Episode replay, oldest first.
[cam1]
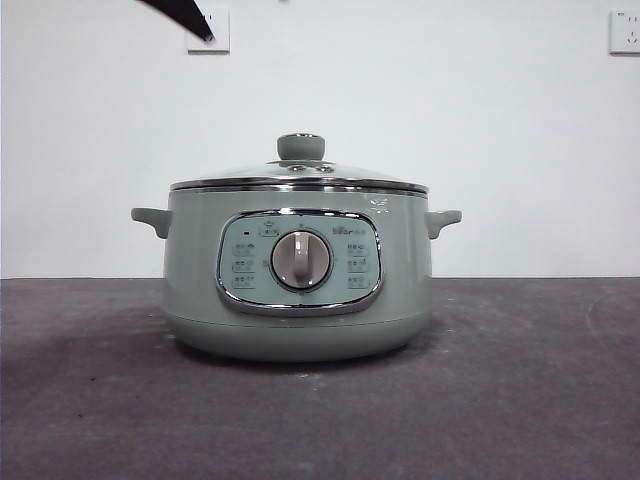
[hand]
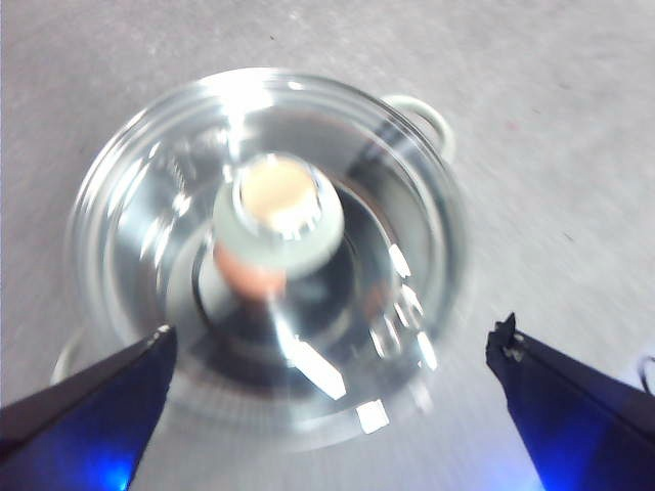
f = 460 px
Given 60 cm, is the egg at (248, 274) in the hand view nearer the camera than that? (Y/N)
Y.
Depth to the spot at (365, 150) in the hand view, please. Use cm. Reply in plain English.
The distance from the camera to the spot at (365, 150) in the hand view is 34.7 cm.
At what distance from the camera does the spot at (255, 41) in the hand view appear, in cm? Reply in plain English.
The spot at (255, 41) in the hand view is at a depth of 50.1 cm.
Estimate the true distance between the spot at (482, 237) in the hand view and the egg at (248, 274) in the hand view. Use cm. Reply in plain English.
The egg at (248, 274) in the hand view lies at a distance from the spot at (482, 237) in the hand view of about 27.5 cm.
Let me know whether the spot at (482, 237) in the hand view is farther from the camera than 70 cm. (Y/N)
N.
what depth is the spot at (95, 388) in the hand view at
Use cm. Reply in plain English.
From the lens, the spot at (95, 388) in the hand view is about 7.7 cm away.
